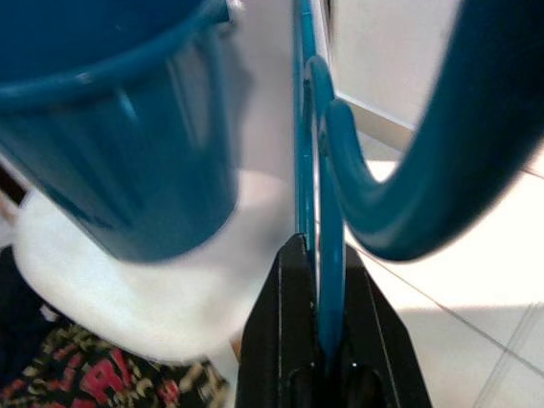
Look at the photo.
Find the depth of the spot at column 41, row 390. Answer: 0.717 metres.
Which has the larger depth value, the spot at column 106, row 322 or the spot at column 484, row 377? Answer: The spot at column 484, row 377.
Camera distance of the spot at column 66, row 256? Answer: 0.540 metres.
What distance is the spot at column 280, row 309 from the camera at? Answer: 0.073 metres.
